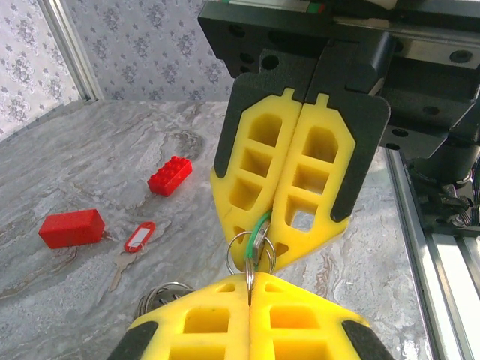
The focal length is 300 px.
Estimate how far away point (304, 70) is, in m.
0.098
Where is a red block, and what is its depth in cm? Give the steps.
Location: (79, 228)
Endpoints: (69, 213), (73, 245)
Apparent size = sqrt((73 - 69)^2 + (245 - 213)^2) = 32 px
True size ≈ 3.8 cm
Distance from the camera = focal length * true size / apparent size = 300 * 3.8 / 32 = 35.6 cm
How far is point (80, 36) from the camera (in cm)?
72.1
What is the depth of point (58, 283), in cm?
31.2
